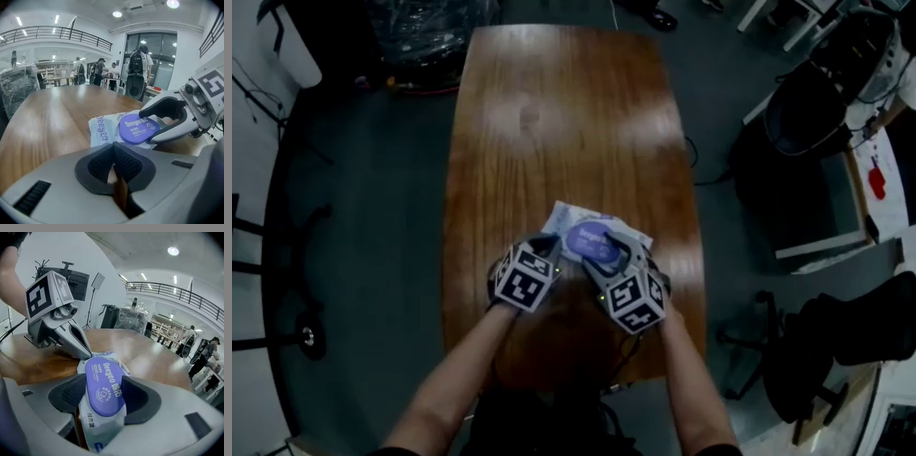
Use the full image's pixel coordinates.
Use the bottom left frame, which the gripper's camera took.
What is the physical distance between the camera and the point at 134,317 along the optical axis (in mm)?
1127

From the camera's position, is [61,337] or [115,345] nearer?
[61,337]

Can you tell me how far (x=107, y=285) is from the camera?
6.119 feet

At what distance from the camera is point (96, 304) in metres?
1.935

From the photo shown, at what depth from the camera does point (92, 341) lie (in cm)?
29.4

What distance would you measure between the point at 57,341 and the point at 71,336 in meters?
0.031

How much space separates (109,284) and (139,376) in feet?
9.234

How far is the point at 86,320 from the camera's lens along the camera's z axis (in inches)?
76.29

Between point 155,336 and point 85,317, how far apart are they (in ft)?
15.262

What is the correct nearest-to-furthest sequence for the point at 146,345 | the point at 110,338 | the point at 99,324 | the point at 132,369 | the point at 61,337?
the point at 61,337
the point at 132,369
the point at 110,338
the point at 146,345
the point at 99,324

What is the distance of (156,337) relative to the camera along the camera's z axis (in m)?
4.352

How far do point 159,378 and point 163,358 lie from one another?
0.220 metres

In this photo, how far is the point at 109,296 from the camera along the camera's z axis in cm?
216.3

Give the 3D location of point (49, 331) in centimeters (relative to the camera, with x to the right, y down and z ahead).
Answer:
(-11.6, -2.4, 9.2)

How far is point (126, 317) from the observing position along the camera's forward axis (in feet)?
4.016

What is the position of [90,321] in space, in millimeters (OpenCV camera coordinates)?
(-704, -733, 2000)

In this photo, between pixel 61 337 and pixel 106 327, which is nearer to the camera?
pixel 61 337
